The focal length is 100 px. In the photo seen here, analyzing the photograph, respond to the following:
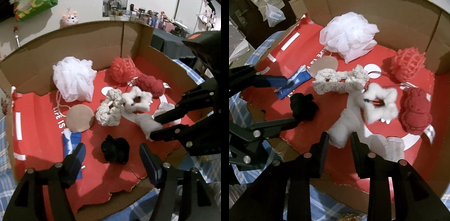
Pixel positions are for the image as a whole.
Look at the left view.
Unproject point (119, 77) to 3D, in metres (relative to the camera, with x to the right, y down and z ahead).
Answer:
(0.018, -0.074, 0.223)

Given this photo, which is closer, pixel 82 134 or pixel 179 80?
pixel 82 134

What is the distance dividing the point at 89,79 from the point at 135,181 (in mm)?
184

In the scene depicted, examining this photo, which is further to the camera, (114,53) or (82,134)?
(114,53)

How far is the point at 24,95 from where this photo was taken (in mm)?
173

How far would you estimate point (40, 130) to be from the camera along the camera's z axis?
0.156m

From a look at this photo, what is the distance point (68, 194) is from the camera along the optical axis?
108mm

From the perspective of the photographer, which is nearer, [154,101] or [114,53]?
[154,101]

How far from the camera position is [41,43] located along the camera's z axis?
0.131m

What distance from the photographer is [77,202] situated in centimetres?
10.1

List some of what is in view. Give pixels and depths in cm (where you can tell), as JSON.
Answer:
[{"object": "white mesh pouf", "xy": [74, 82]}, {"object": "cardboard box", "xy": [84, 49], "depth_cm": 19.6}, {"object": "blue packet", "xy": [71, 140], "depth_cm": 14.5}, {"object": "red knit ball", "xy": [122, 69], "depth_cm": 20.6}, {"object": "black fuzzy scrunchie", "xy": [115, 150], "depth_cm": 12.6}]

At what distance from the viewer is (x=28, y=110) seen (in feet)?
0.526

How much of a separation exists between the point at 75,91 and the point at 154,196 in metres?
0.220

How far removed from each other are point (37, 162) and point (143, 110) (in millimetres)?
204

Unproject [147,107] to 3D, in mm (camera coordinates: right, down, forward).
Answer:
(70, -6, 187)

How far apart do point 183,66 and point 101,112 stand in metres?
0.435

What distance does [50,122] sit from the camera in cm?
18.0

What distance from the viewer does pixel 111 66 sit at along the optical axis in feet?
0.751
